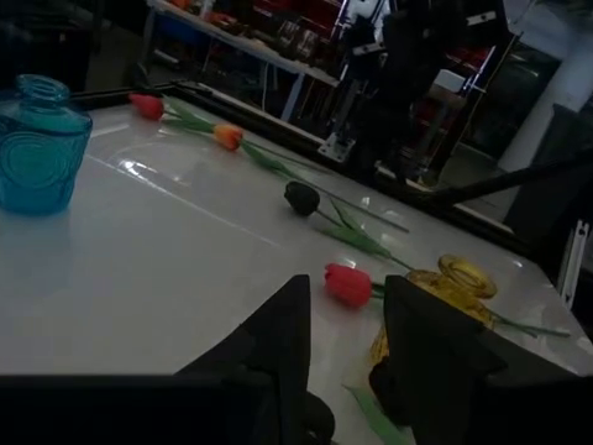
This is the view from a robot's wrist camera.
Question: Estimate the distance between the camera and the spot at pixel (536, 202).
Answer: 78.1 centimeters

Question: distance from camera to the spot at pixel (371, 328)?
Answer: 36.1 centimeters

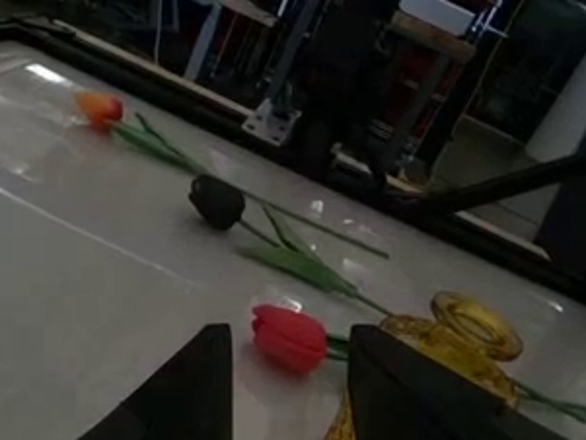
Question: Estimate the distance between the camera and the spot at pixel (388, 374).
Answer: 8.5 centimeters

Question: distance from camera to the spot at pixel (289, 289)?
Answer: 46.9 centimeters

